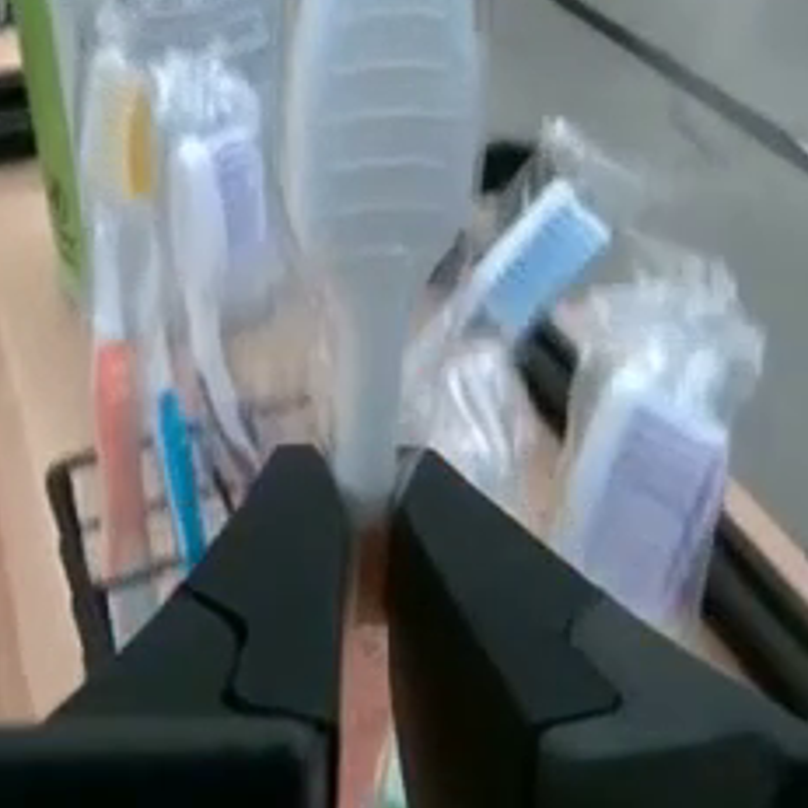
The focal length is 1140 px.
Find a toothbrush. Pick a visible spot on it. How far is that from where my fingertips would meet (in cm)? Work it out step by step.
Where the fingertips would meet: pixel (359, 492), depth ~ 10.9 cm
Toothbrush: pixel (383, 54), depth ~ 8.5 cm
Forward = object depth - fingertip depth = 8.5 - 10.9 = -2.4 cm
Right of the fingertips ~ -0.1 cm
Down from the fingertips ~ -3.7 cm
Total distance = sqrt(forward**2 + right**2 + down**2) = sqrt((-2.4)**2 + (-0.1)**2 + (-3.7)**2) = 4.4 cm
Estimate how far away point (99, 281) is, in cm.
24.8
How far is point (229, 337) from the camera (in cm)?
22.4
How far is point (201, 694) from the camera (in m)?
0.061
